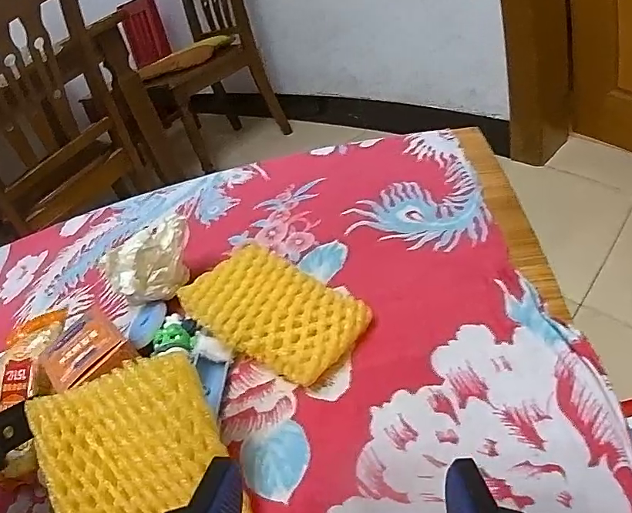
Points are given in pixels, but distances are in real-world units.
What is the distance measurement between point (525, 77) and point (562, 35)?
0.747 feet

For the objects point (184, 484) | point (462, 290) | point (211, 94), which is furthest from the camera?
point (211, 94)

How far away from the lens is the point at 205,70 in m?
1.542

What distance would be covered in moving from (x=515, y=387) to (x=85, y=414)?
0.584 ft

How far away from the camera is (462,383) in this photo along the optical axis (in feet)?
0.631

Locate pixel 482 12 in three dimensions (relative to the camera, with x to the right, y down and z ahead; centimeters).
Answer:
(43.5, -69.5, 113.1)

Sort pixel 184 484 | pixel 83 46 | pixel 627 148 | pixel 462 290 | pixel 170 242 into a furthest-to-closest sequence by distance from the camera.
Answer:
pixel 627 148
pixel 83 46
pixel 170 242
pixel 462 290
pixel 184 484

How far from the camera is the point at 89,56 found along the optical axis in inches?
38.20

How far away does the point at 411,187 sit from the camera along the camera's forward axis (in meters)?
0.324

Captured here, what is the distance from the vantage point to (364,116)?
171.0 cm

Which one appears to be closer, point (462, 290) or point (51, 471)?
point (51, 471)

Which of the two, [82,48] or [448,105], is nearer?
[82,48]

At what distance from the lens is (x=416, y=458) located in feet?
0.562

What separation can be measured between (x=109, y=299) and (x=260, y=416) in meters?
0.175

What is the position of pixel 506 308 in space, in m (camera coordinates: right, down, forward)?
(0.092, 0.023, 0.215)

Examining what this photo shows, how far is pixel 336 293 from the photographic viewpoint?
0.756 feet

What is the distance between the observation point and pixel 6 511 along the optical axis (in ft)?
0.650

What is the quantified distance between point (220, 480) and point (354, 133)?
1.719 meters

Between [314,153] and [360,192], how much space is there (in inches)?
3.43

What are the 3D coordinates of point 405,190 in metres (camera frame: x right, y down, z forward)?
(0.061, -0.047, 0.323)

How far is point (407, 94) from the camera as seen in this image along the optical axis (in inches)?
59.44

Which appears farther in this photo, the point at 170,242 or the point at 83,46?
the point at 83,46
